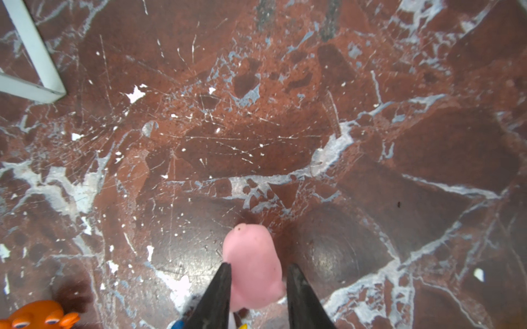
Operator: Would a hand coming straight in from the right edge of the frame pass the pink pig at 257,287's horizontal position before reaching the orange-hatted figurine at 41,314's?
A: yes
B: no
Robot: A: yes
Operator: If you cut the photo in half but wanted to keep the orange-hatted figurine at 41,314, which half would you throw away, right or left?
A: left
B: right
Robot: B: right
